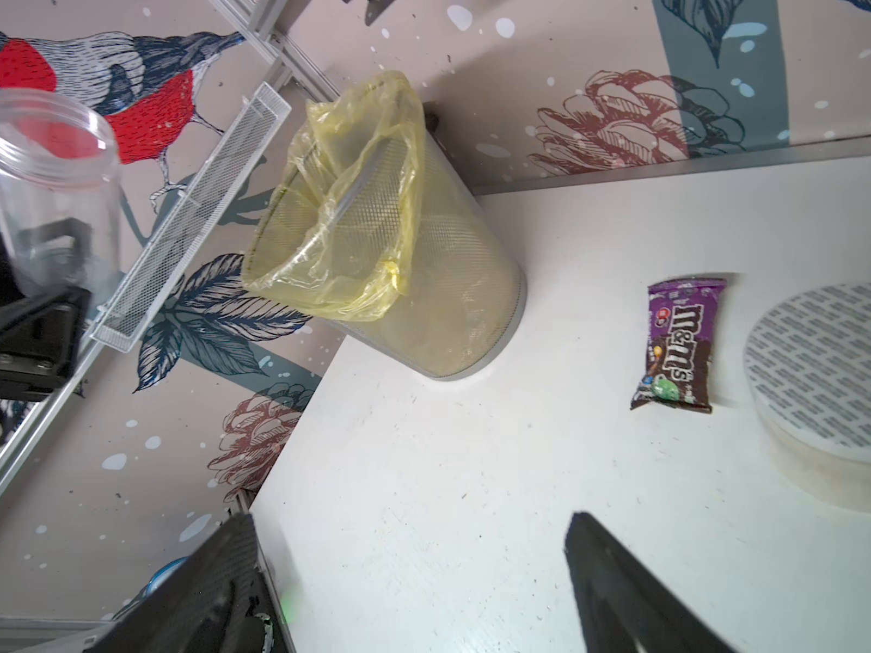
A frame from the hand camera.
Looking down the gripper's axis, the fingertips are behind the dotted silver lid by 3.6 inches.
Distance from the claw tips to the purple packet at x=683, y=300 is estimated at 14.0 inches.
The left/right displacement of the dotted silver lid relative to the tool tip is 8.2 inches right.
